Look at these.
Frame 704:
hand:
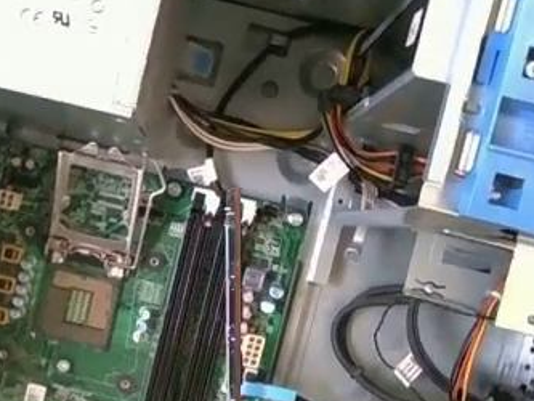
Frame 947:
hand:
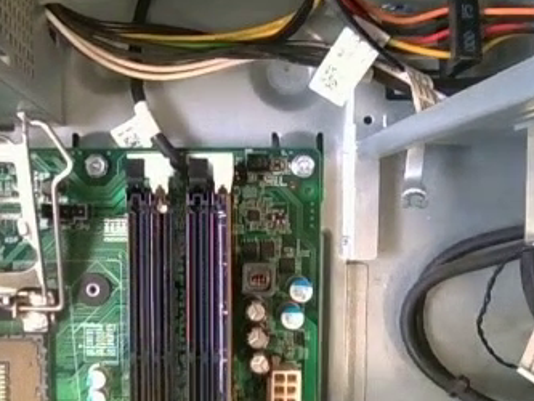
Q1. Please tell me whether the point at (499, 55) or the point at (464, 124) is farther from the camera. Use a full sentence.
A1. In this photo, of the point at (499, 55) and the point at (464, 124), the more distant one is the point at (499, 55).

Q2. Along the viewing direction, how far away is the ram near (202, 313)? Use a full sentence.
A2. Along the camera's viewing axis, the ram near (202, 313) is 21.5 cm out.

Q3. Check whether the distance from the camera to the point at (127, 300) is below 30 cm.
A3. yes

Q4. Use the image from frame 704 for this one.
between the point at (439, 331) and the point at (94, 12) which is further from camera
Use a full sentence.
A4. Ranking the point at (439, 331) and the point at (94, 12) by depth, the farther comes out as the point at (439, 331).

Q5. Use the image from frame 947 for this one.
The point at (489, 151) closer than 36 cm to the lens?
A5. yes

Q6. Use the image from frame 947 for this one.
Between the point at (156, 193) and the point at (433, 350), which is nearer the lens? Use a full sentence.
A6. The nearer to the camera, of the point at (433, 350) and the point at (156, 193), is the point at (156, 193).

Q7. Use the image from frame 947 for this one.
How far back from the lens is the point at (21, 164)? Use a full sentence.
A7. The depth of the point at (21, 164) is 19.1 cm.

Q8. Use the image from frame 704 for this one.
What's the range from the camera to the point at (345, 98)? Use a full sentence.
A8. Looking through the camera, the point at (345, 98) is about 31.7 cm away.

